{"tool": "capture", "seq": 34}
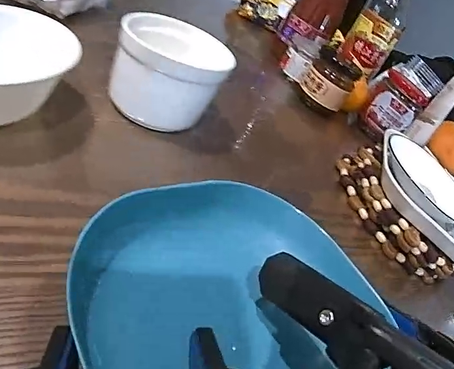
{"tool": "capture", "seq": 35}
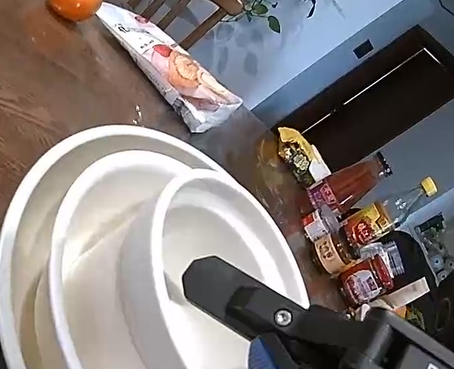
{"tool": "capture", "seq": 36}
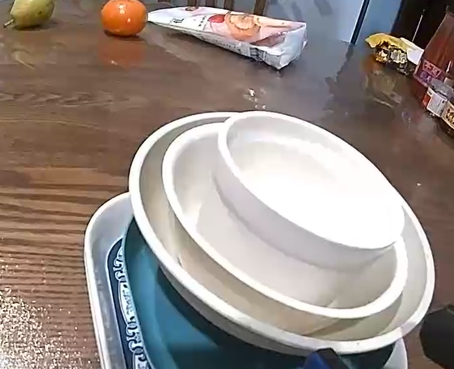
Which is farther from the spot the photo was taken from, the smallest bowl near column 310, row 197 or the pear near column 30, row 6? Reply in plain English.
Comparing the pear near column 30, row 6 and the smallest bowl near column 310, row 197, the more distant object is the pear.

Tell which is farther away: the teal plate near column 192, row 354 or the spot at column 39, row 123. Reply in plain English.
Between the teal plate near column 192, row 354 and the spot at column 39, row 123, the greater distance from the camera belongs to the spot at column 39, row 123.

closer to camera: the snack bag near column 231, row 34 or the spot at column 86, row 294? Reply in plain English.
Between the snack bag near column 231, row 34 and the spot at column 86, row 294, the one closer to the camera is the spot at column 86, row 294.

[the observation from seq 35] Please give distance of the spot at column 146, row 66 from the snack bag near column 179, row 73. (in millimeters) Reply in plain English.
The actual distance between the spot at column 146, row 66 and the snack bag near column 179, row 73 is close to 40 mm.

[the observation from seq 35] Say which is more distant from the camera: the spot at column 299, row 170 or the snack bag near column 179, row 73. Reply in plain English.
In terms of distance to the camera, between the spot at column 299, row 170 and the snack bag near column 179, row 73 the larger belongs to the spot at column 299, row 170.

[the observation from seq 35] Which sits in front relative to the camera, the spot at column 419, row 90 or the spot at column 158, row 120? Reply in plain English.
Between the spot at column 419, row 90 and the spot at column 158, row 120, the one closer to the camera is the spot at column 158, row 120.

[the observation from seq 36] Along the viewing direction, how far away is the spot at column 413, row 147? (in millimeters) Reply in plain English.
Seen from the camera, the spot at column 413, row 147 lies at a depth of 453 mm.

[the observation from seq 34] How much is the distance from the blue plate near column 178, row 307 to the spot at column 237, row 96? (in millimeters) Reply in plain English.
A string stretched from the blue plate near column 178, row 307 to the spot at column 237, row 96 would measure 286 mm.

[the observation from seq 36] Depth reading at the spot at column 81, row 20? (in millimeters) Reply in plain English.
The spot at column 81, row 20 has a depth from the camera of 518 mm.

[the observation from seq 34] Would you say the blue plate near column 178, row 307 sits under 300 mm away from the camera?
Yes.

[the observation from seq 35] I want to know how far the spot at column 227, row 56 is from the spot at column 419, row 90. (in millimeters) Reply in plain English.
The distance of the spot at column 227, row 56 from the spot at column 419, row 90 is about 2405 mm.

